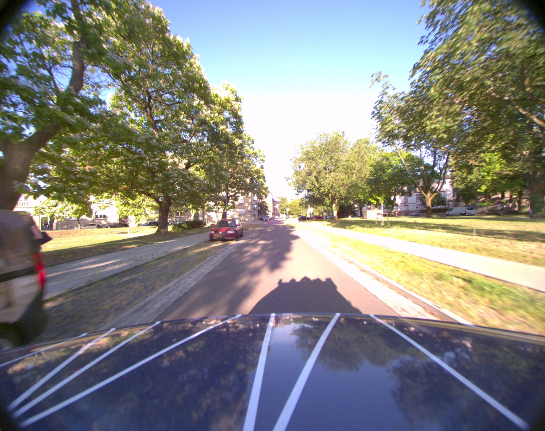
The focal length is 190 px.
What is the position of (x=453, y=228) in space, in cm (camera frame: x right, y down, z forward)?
(1233, 76, 1310)

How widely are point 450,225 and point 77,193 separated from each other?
23628 mm

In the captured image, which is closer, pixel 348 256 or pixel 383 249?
pixel 348 256

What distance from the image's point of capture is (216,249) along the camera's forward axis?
10.2 metres

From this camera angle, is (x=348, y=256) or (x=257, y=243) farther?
(x=257, y=243)

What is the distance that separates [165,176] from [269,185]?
24.8m

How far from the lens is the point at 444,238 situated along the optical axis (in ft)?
28.8

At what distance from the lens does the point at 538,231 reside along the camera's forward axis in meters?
9.86

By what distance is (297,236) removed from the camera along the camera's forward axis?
15.0 metres

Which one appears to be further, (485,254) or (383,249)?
(383,249)

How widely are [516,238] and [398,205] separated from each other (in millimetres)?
77713

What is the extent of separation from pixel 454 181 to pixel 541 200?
36.1 m

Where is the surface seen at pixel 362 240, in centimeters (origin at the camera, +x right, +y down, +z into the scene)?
(498, 125, 1069)

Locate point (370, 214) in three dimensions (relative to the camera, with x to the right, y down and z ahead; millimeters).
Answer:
(17690, -613, 35053)

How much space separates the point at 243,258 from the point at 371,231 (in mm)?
10423

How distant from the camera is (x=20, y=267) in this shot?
2006mm

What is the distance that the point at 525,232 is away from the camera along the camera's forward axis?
10147 millimetres

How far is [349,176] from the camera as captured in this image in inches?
906

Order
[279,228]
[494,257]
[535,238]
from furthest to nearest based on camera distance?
[279,228] → [535,238] → [494,257]

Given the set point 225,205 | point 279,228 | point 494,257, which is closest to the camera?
point 494,257

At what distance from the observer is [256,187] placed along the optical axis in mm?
32171

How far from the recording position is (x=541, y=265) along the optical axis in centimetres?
478

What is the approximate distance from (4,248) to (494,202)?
230ft
